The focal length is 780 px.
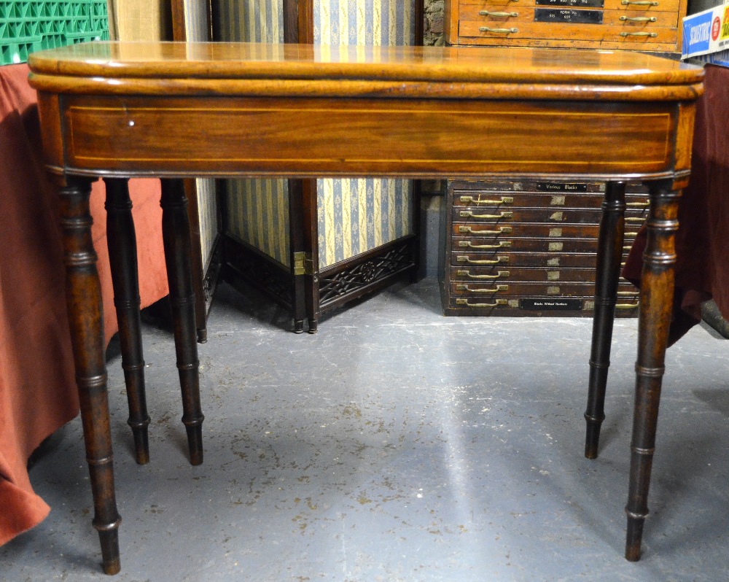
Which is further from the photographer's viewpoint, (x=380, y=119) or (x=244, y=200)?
(x=244, y=200)

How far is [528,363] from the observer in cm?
269

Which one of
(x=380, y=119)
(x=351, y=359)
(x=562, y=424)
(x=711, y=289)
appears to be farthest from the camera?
(x=351, y=359)

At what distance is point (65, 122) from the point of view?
4.33 feet

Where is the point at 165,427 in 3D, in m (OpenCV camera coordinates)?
(-0.56, 0.39, 2.22)

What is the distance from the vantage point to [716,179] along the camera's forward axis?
1697mm

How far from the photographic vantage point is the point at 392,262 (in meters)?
3.51

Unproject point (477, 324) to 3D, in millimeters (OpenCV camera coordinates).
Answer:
(450, 132, 3105)

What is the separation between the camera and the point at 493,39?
2977 millimetres

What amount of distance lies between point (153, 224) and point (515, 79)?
159 cm

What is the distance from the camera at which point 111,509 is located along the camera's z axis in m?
1.57

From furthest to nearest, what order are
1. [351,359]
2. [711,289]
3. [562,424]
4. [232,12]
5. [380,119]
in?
[232,12] → [351,359] → [562,424] → [711,289] → [380,119]

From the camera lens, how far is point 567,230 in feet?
10.3

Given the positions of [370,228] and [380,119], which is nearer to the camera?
[380,119]

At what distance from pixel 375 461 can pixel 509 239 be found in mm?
1405

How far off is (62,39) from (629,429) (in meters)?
1.84

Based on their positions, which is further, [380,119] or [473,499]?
[473,499]

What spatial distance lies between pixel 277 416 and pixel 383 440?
34 cm

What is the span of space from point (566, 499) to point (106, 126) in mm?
1319

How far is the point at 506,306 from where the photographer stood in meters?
3.20

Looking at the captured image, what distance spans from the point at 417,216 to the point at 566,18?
3.52ft

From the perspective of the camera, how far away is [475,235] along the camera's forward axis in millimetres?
3145

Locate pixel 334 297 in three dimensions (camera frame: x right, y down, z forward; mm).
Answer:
(-122, 28, 3146)
